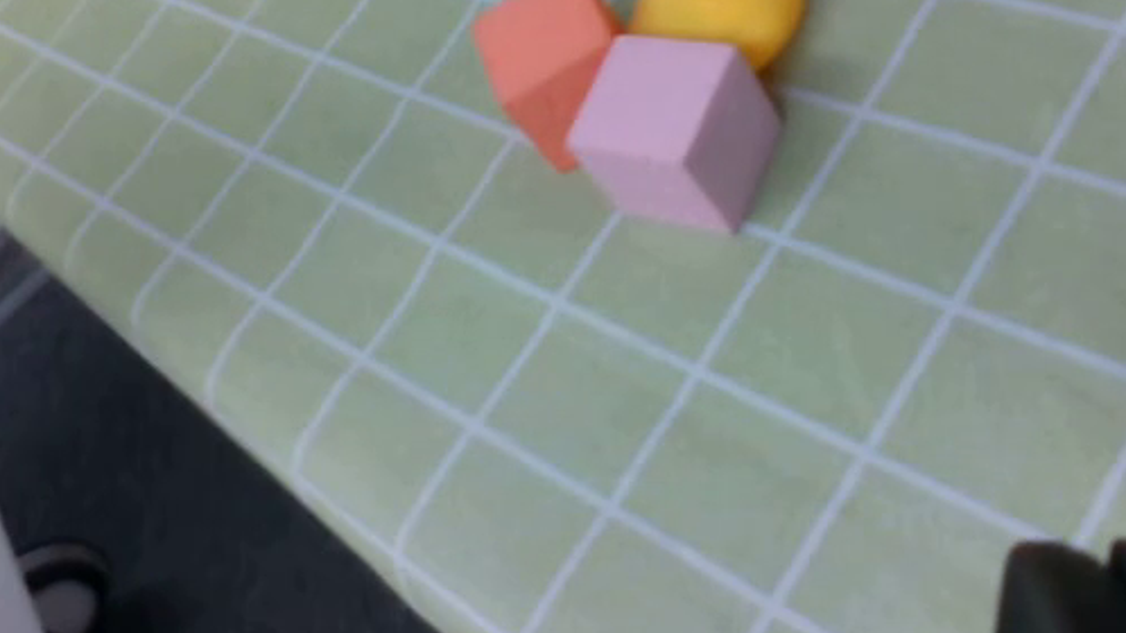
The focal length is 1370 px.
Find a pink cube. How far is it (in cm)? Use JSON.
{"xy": [674, 134], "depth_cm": 32.9}
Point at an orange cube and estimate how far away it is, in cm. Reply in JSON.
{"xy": [543, 41], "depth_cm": 37.1}
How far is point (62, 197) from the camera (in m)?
0.491
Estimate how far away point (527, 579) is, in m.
0.330
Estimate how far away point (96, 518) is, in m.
1.466
